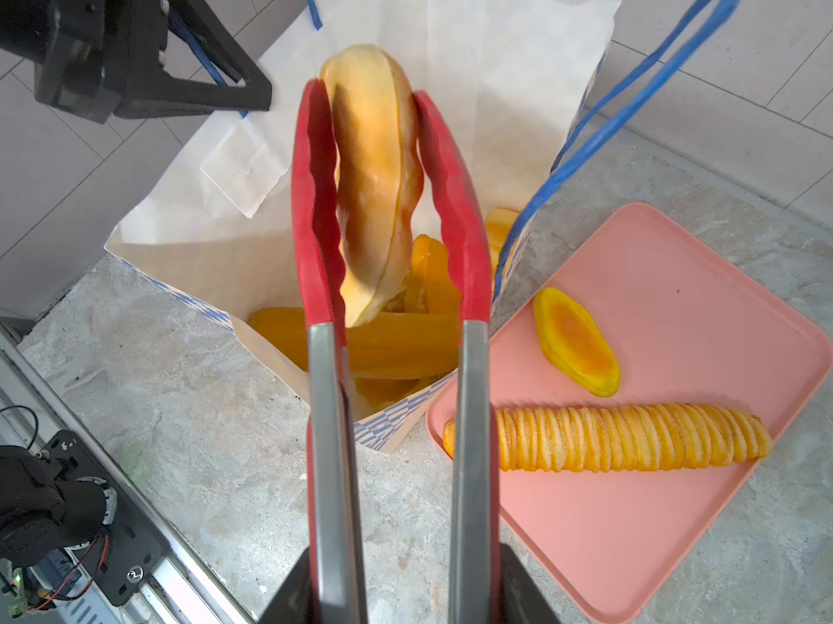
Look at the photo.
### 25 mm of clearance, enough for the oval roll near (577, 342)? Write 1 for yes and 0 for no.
0

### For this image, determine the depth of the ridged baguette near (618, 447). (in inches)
15.0 in.

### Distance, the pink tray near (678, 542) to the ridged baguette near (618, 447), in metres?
About 0.105 m, straight-line.

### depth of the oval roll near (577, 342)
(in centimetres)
I'd say 40.3 cm.

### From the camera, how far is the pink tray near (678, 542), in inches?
Estimated at 14.9 in.

